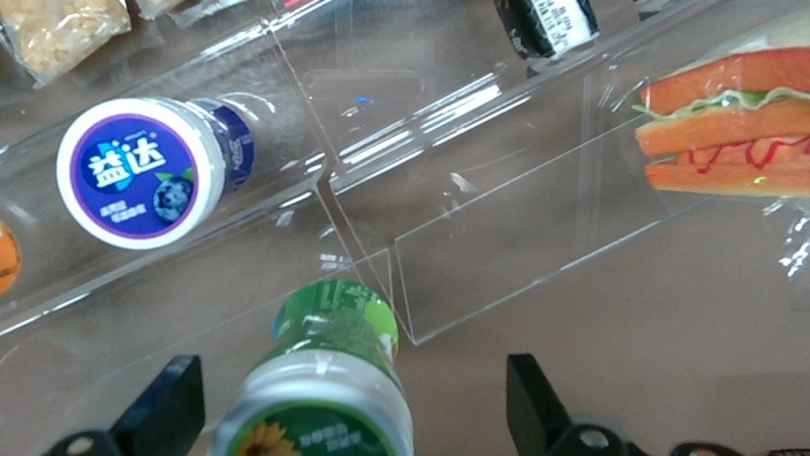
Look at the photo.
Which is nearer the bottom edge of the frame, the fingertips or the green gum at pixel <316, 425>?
the green gum at pixel <316, 425>
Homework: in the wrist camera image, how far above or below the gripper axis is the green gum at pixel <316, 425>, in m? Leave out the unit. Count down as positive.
0.006
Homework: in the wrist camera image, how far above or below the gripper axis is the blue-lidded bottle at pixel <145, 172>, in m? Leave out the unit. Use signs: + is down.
-0.053
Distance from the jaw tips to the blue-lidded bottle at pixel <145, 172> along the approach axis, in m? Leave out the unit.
0.035
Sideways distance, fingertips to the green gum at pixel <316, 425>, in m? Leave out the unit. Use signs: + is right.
-0.009
